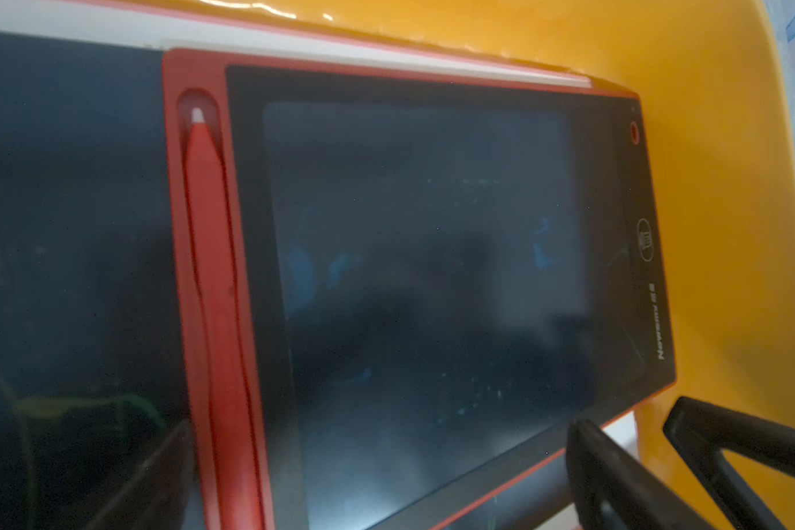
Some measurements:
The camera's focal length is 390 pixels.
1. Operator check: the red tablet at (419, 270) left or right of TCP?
right
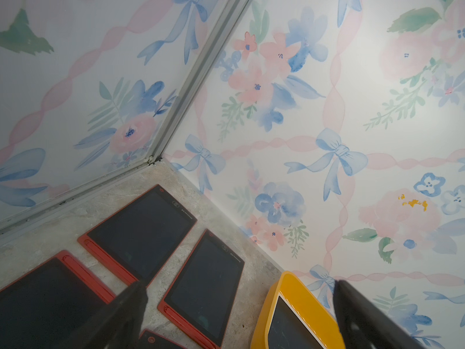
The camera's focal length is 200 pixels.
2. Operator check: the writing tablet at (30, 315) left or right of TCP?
left
